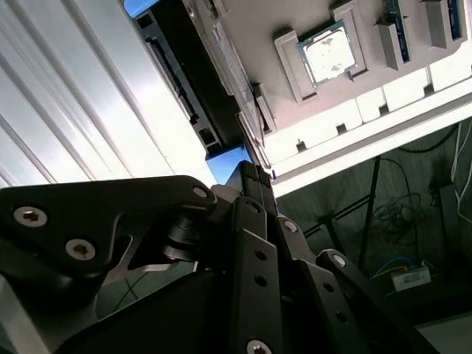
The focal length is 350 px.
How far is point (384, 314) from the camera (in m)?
0.100
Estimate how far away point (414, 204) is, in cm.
133.3
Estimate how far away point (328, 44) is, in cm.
26.8
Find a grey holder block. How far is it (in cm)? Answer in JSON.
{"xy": [285, 43], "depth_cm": 27.0}
